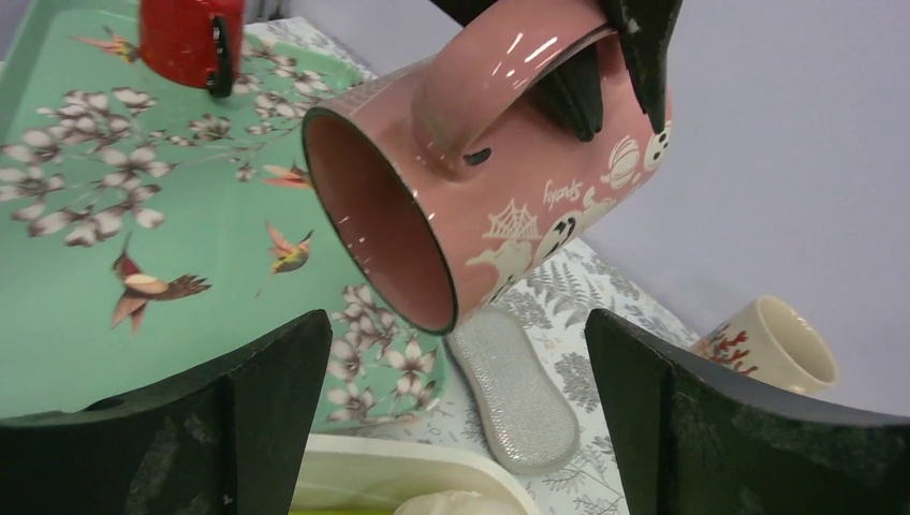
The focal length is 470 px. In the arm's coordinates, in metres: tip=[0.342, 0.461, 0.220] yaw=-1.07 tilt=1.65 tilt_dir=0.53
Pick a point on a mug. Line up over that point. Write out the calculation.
Mug: pixel (459, 185)
Spot straight below the gripper: (456, 319)
Gap right in the picture ~ -0.019 m
Gap up in the picture ~ 0.007 m
Picture right, in the arm's axes = (cos(yaw), sin(yaw)) = (cos(-1.07), sin(-1.07)) = (0.480, -0.877)
Picture up, in the arm's axes = (-sin(yaw), cos(yaw)) = (0.877, 0.480)
Move = gap right * picture right + gap up * picture up = -0.019 * (0.480, -0.877) + 0.007 * (0.877, 0.480) = (-0.003, 0.020) m
Goal = tip + move = (0.342, 0.461) + (-0.003, 0.020) = (0.339, 0.481) m
Length of the move = sqrt((-0.003)**2 + 0.020**2) = 0.02022 m
Already lined up (within 0.02 m)? 0.02022 >= 0.02, so no
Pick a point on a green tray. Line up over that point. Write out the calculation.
Green tray: pixel (152, 177)
Spot straight below the gripper: (456, 319)
Gap right in the picture ~ -0.178 m
Gap up in the picture ~ 0.208 m
Picture right, in the arm's axes = (cos(yaw), sin(yaw)) = (cos(-1.07), sin(-1.07)) = (0.480, -0.877)
Picture up, in the arm's axes = (-sin(yaw), cos(yaw)) = (0.877, 0.480)
Move = gap right * picture right + gap up * picture up = -0.178 * (0.480, -0.877) + 0.208 * (0.877, 0.480) = (0.097, 0.256) m
Goal = tip + move = (0.342, 0.461) + (0.097, 0.256) = (0.439, 0.717) m
Length of the move = sqrt(0.097**2 + 0.256**2) = 0.274 m
Already lined up (within 0.02 m)? 0.274 >= 0.02, so no
